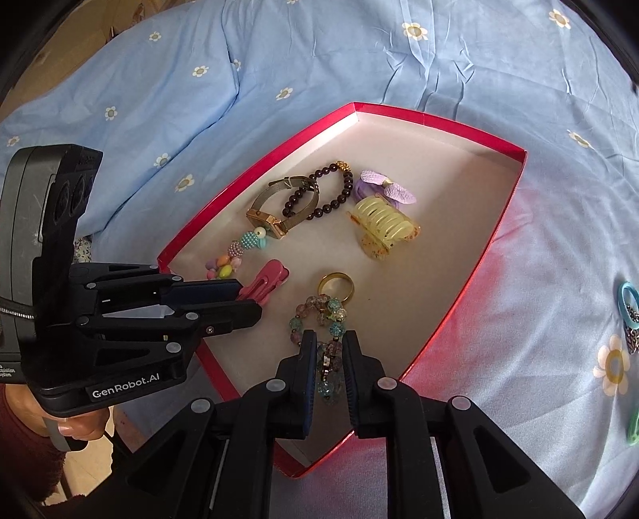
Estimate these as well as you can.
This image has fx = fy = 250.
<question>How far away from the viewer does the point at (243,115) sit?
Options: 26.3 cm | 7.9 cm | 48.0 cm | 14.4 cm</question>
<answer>48.0 cm</answer>
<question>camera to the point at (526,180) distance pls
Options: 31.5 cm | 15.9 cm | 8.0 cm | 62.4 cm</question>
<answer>15.9 cm</answer>
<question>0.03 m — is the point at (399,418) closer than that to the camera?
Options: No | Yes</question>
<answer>No</answer>
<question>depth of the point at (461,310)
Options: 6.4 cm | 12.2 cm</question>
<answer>12.2 cm</answer>
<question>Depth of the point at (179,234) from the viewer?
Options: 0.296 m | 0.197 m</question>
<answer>0.197 m</answer>
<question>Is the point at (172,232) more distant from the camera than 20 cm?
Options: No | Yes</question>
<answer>Yes</answer>
